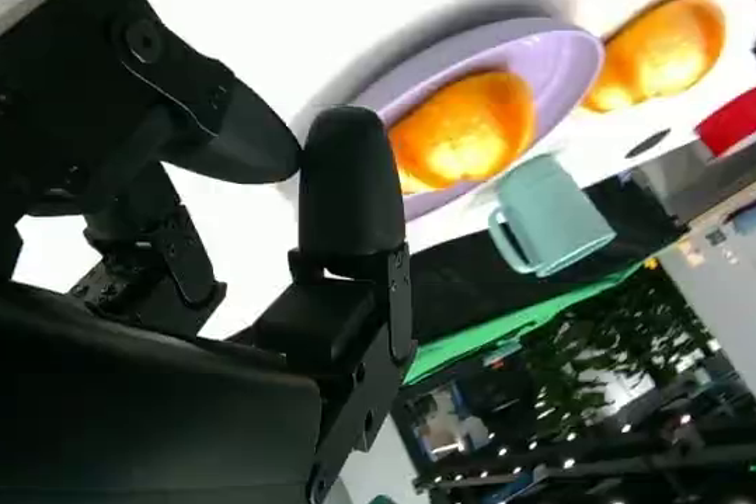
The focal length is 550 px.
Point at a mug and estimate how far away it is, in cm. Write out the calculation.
Pixel: (554, 222)
Edge pixels: (499, 250), (582, 191)
Size in pixels = √((582 - 499)² + (250 - 191)²) = 102 px
Physical size ≈ 9.3 cm
Depth = focal length · physical size / size in pixels = 550 · 9.3 / 102 = 50.1 cm
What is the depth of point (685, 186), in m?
1.858
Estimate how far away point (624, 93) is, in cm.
35.0
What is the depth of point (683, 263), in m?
2.407
